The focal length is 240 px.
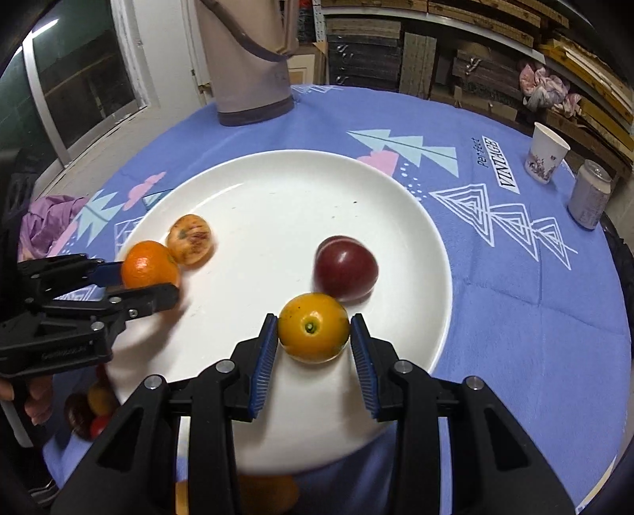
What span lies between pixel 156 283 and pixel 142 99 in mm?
1464

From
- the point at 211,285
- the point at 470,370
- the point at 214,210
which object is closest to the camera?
the point at 470,370

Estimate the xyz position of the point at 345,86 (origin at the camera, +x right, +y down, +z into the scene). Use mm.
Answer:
(77, -414, 468)

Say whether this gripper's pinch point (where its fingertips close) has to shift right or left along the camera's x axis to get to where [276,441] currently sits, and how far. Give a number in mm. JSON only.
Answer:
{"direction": "left", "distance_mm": 20}

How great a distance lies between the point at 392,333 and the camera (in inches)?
5.36

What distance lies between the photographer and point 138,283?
0.132m

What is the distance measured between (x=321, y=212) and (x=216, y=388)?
16.9 cm

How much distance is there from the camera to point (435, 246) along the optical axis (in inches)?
5.65

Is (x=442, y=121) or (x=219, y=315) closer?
(x=219, y=315)

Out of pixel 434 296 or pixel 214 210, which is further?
pixel 214 210

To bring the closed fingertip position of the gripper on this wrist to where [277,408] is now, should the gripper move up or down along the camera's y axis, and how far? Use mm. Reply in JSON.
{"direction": "down", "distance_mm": 48}

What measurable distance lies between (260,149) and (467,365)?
13.34 inches

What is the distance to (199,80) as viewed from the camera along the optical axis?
106.2cm

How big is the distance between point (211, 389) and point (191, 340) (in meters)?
0.102

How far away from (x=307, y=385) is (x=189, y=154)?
381 millimetres

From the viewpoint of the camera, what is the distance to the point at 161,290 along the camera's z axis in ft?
0.434

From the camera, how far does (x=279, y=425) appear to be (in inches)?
4.33

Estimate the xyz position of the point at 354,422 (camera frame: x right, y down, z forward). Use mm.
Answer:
(20, 78, 98)

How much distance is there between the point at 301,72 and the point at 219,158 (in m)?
1.122

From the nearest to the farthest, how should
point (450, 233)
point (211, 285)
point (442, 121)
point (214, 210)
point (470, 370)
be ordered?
point (470, 370) → point (211, 285) → point (450, 233) → point (214, 210) → point (442, 121)

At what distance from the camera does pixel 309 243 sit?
0.623 ft

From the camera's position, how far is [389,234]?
180 millimetres

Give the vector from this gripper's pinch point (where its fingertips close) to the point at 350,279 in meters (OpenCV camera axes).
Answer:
(0.020, -0.026, 0.004)

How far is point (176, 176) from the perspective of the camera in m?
0.295

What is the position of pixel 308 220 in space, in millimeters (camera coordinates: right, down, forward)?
(-4, -34, 205)

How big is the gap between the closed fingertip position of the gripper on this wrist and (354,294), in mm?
31

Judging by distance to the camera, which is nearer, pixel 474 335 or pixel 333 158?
pixel 474 335
